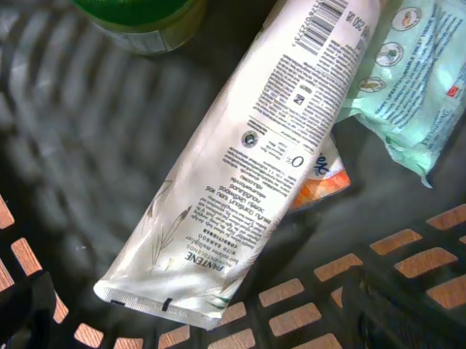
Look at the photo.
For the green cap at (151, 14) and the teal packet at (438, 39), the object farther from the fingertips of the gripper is the teal packet.
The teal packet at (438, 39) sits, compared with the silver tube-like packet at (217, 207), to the right in the photo.
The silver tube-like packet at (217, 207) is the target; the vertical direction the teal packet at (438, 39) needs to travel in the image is down.
